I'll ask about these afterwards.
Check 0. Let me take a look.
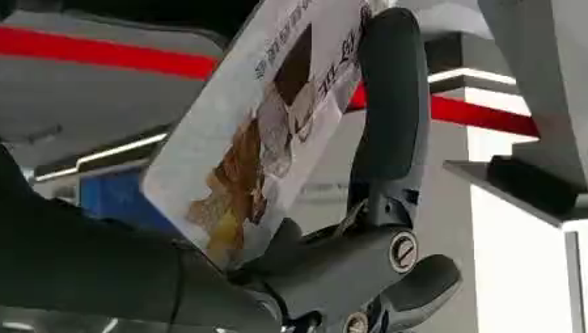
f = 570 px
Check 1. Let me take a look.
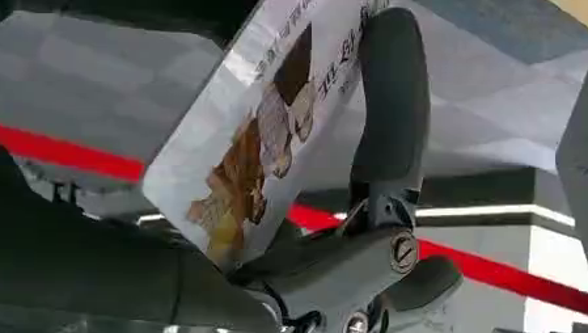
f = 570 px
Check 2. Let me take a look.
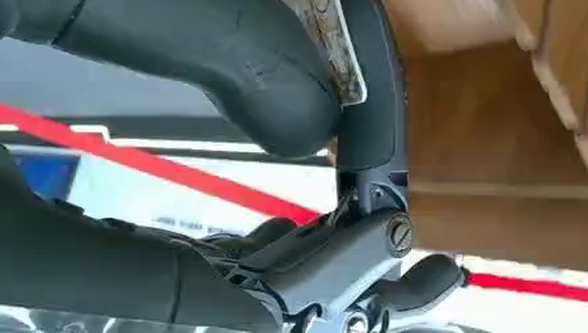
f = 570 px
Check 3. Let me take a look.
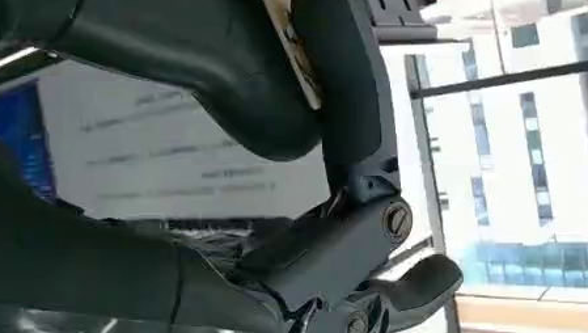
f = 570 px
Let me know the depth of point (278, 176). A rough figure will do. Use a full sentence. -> The range from the camera to point (278, 176) is 12 ft.
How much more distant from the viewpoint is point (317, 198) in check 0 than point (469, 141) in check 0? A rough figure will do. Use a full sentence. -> From the camera, point (317, 198) in check 0 is more distant than point (469, 141) in check 0 by 3 ft.
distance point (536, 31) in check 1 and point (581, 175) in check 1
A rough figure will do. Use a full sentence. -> The actual distance between point (536, 31) in check 1 and point (581, 175) in check 1 is close to 2 ft.
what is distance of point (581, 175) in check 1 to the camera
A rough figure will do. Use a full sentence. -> Point (581, 175) in check 1 sits 4 ft from the camera.
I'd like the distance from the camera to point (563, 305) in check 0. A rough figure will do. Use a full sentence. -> Relative to the camera, point (563, 305) in check 0 sits at a depth of 12 ft.
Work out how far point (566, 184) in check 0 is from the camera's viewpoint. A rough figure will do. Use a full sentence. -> From the lens, point (566, 184) in check 0 is about 4 ft away.
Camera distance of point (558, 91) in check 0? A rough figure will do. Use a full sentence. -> By my estimate, point (558, 91) in check 0 is 4 ft from the camera.
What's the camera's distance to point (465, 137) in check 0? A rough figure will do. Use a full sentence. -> Point (465, 137) in check 0 appears at a camera distance of 10 ft.
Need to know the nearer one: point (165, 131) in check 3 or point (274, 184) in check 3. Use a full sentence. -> Measured from the camera, the closer of point (165, 131) in check 3 and point (274, 184) in check 3 is point (274, 184) in check 3.
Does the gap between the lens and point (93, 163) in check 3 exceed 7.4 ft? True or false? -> True
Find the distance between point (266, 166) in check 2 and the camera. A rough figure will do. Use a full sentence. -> The picture puts point (266, 166) in check 2 at a depth of 13 ft.
